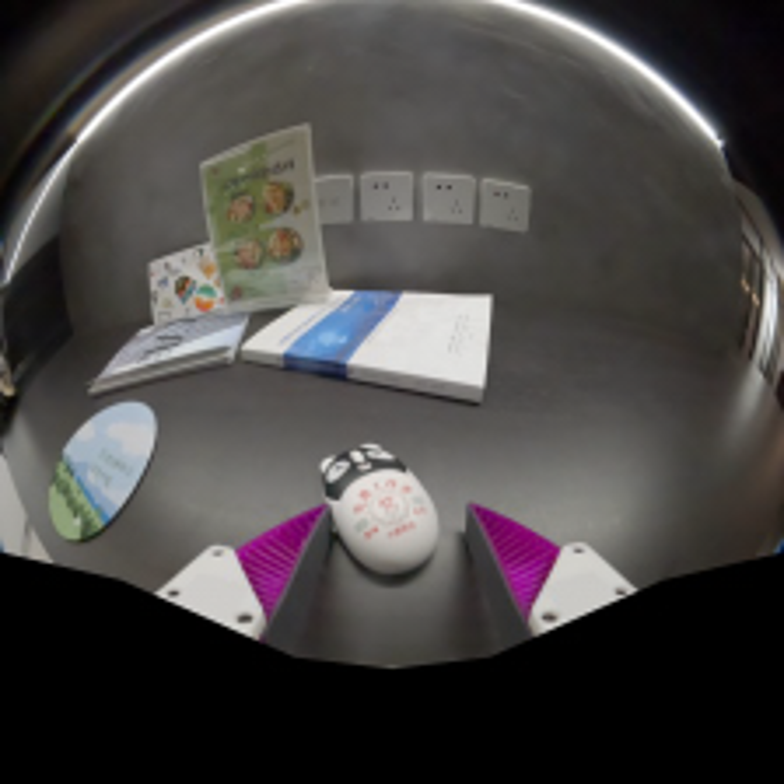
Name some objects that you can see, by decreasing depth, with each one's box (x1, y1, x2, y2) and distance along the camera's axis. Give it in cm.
- small white patterned card: [150, 245, 224, 326], 50.0 cm
- white wall socket: [315, 175, 354, 224], 44.3 cm
- white wall socket: [360, 172, 413, 220], 43.7 cm
- white wall socket: [424, 172, 476, 224], 43.3 cm
- white wall socket: [480, 178, 532, 231], 42.8 cm
- white panda computer mouse: [322, 444, 438, 574], 15.1 cm
- white wall socket: [158, 546, 266, 640], 7.0 cm
- white wall socket: [528, 542, 637, 637], 6.7 cm

